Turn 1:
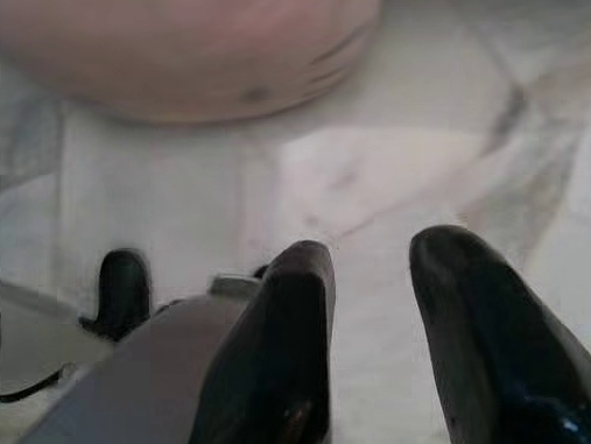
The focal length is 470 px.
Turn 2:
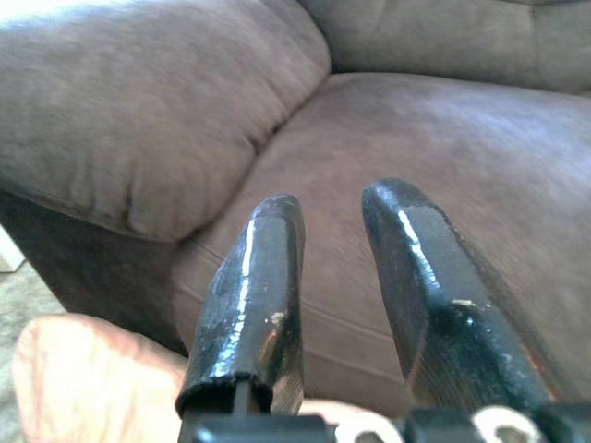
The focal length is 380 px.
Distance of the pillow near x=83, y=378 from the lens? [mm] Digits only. 332
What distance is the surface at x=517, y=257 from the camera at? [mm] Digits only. 286
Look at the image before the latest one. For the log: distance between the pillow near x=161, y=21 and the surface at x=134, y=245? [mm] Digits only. 349
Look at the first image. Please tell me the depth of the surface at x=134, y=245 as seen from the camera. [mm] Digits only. 645
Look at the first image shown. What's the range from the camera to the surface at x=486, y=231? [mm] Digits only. 614
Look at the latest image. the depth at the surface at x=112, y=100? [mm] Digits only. 259
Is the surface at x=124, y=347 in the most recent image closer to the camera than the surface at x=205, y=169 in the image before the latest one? Yes
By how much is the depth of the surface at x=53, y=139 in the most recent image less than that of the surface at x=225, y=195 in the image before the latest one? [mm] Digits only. 396
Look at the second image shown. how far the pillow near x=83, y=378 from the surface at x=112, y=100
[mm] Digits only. 249
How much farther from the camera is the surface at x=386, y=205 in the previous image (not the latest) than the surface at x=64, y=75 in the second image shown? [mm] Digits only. 369
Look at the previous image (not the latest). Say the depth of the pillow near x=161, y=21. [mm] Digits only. 379
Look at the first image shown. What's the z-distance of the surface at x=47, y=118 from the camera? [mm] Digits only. 658
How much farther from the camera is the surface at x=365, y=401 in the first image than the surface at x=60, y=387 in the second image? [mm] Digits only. 285
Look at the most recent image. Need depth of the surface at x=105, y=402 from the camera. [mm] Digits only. 327
